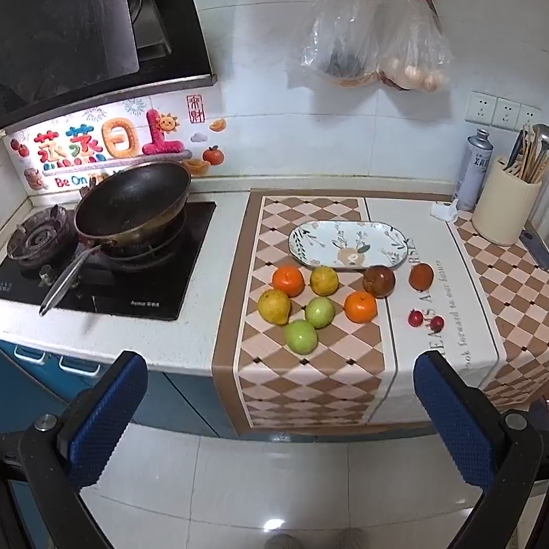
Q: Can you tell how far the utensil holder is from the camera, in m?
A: 0.660 meters
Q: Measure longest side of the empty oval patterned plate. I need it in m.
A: 0.277 meters
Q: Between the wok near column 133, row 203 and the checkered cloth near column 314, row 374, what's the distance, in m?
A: 0.620 meters
